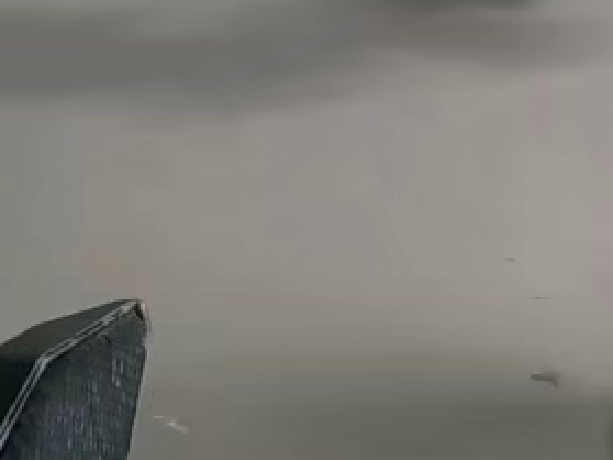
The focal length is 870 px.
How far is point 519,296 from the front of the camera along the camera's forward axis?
0.28 metres

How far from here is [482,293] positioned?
11.04 inches

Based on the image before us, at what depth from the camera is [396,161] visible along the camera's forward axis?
330 millimetres

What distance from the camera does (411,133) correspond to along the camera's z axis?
0.35 m

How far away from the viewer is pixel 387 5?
431mm

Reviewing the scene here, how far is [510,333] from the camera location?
0.27 metres

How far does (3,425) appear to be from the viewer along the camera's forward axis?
6.9 centimetres
